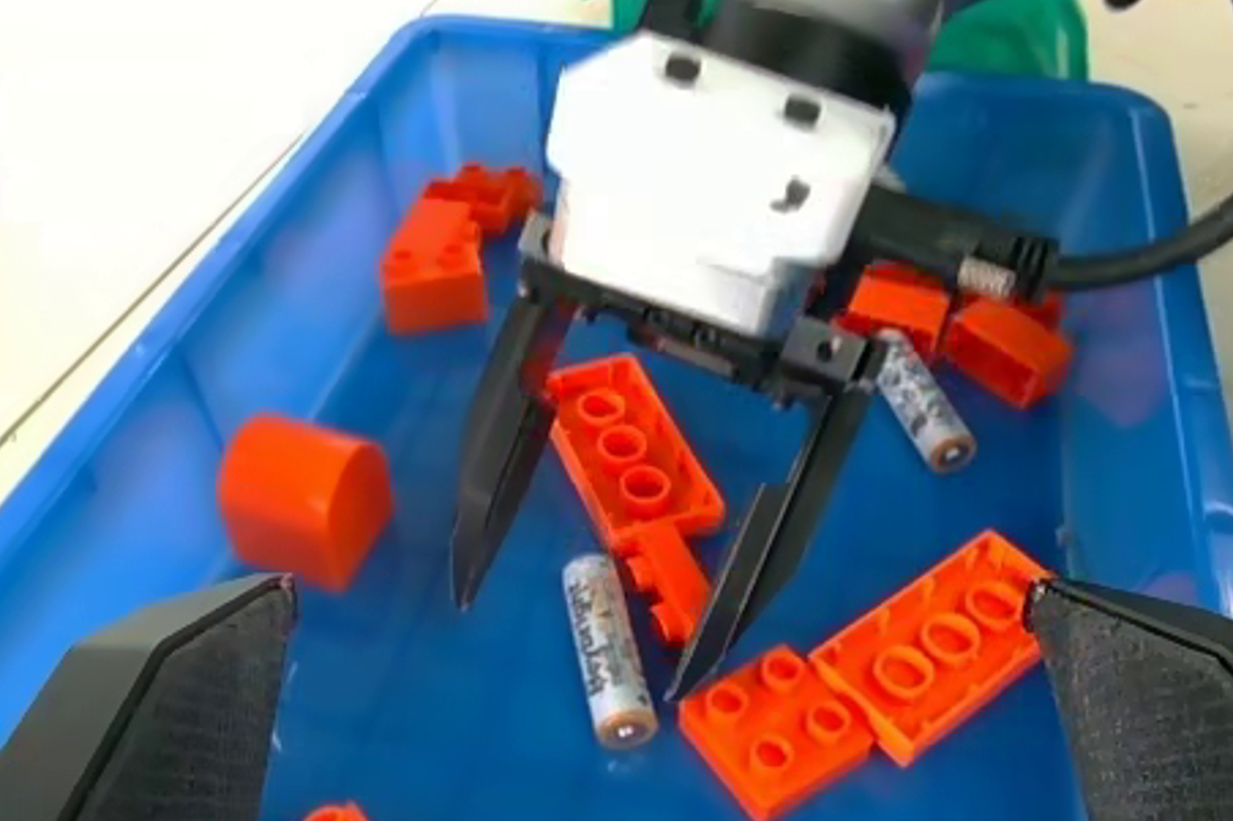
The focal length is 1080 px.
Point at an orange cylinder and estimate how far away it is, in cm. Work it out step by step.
Pixel: (295, 492)
Opposite edges: (220, 477), (387, 527)
Apparent size = sqrt((387 - 220)^2 + (527 - 477)^2) = 174 px
Physical size ≈ 4.2 cm
Depth = focal length * physical size / apparent size = 1080 * 4.2 / 174 = 26.1 cm
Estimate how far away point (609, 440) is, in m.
0.271
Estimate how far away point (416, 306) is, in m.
0.317
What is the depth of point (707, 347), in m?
0.200
